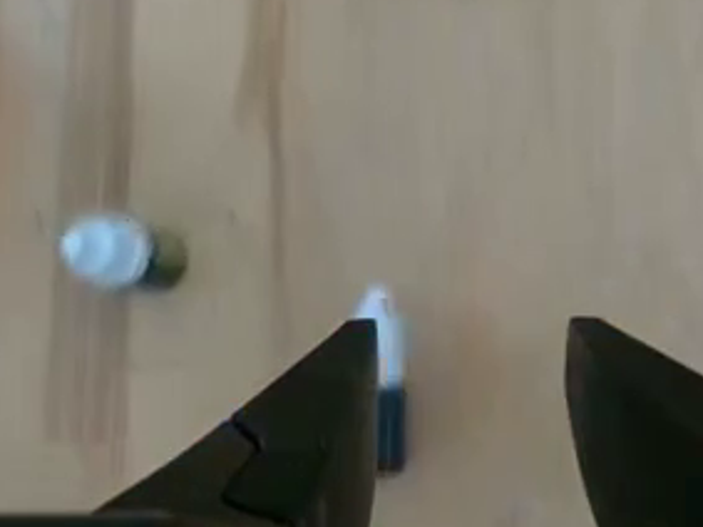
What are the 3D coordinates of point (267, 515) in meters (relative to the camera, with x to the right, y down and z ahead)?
(-0.006, 0.018, 0.059)

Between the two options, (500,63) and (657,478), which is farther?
(500,63)

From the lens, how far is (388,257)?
0.756 feet

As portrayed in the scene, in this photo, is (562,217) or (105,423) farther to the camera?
(105,423)

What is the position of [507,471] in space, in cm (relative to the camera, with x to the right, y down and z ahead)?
(4.2, 5.6, 21.8)

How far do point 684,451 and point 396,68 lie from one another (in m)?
0.181

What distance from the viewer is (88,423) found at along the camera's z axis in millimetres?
244

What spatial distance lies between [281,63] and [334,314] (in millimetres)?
78

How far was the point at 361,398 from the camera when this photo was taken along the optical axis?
8.5 cm

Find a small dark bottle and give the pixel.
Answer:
(391, 396)

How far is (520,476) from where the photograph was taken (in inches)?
8.57

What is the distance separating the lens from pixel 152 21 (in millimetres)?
252

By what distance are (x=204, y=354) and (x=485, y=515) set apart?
0.299 ft

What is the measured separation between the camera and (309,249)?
0.772 ft

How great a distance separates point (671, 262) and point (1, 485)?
20.5 cm

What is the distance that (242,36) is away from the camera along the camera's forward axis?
9.67 inches

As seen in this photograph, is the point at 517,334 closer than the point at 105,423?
Yes

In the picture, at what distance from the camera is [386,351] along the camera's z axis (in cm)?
21.4
